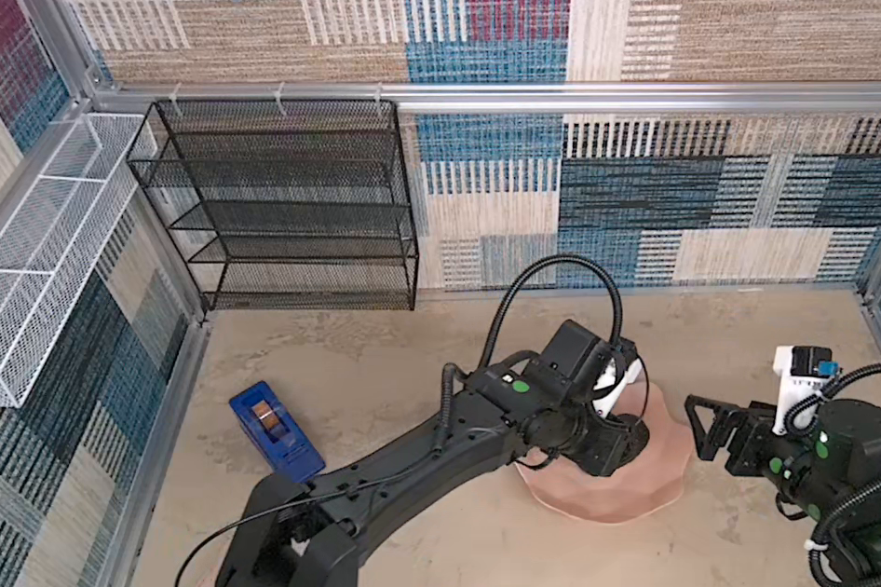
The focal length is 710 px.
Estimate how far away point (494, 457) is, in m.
0.604
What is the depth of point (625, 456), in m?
0.836
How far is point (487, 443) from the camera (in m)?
0.587
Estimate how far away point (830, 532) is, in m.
0.617
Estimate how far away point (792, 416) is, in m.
0.698
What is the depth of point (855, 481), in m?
0.601
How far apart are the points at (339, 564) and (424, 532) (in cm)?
49.8
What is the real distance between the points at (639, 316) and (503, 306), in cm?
50.9
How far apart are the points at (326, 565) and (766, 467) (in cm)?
45.2
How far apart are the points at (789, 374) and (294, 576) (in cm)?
50.4
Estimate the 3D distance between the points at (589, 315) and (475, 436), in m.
0.661
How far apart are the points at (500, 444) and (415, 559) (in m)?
0.403
